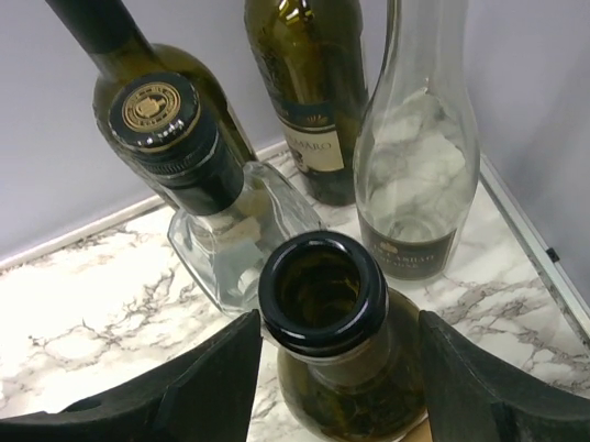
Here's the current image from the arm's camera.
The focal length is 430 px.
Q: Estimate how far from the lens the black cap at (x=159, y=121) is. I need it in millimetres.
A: 127 mm
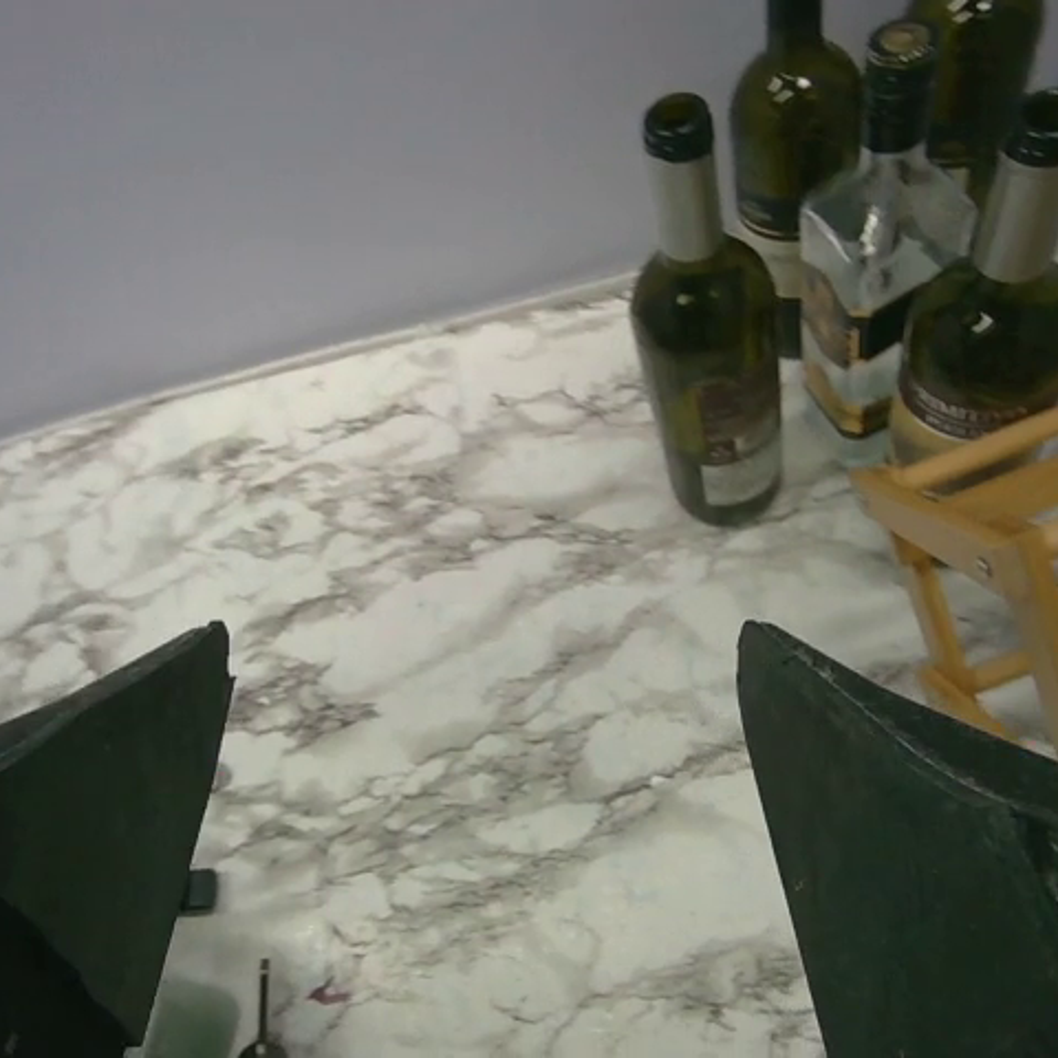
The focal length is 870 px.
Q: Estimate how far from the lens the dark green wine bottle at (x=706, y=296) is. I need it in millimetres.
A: 408 mm
